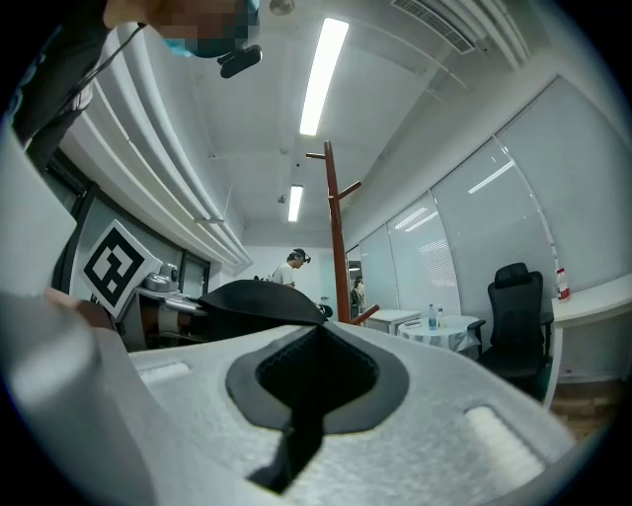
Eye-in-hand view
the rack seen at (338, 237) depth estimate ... 43.5 centimeters
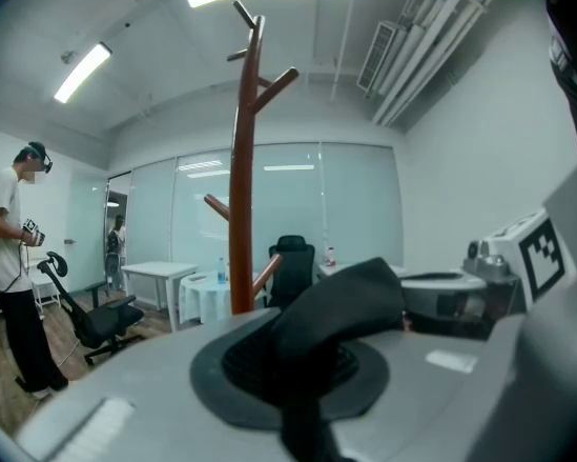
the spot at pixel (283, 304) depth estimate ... 145.4 centimeters
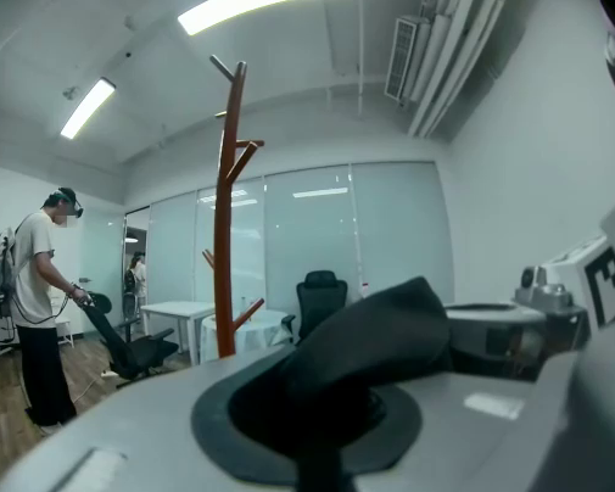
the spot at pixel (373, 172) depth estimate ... 213.3 centimeters
